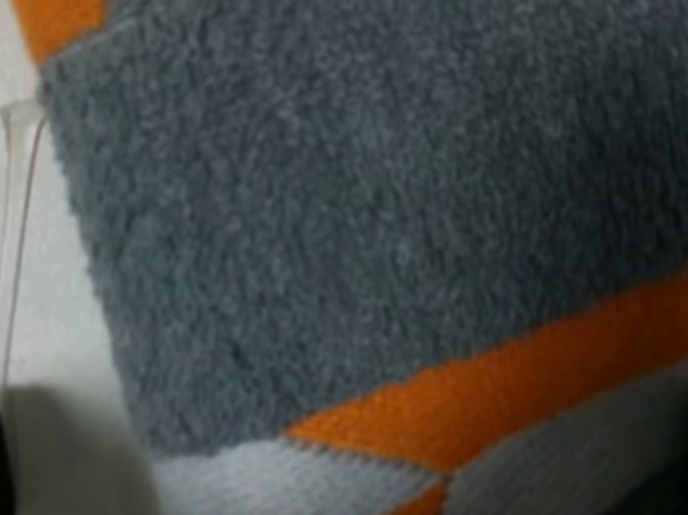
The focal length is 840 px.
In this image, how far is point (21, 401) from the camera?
12.0cm

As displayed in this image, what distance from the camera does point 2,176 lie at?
118mm

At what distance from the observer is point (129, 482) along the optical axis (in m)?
0.124

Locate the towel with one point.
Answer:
(343, 200)

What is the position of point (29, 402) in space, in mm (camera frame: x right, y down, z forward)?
(-45, 21, 120)

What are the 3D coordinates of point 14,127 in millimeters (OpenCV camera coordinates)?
(-47, -18, 117)

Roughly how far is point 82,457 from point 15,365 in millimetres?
16

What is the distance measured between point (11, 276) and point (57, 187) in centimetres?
1.4

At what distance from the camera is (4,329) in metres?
0.119

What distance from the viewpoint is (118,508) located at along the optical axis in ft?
0.408

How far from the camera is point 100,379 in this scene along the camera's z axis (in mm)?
122

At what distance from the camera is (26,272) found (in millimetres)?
119

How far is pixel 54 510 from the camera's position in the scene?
12.2cm
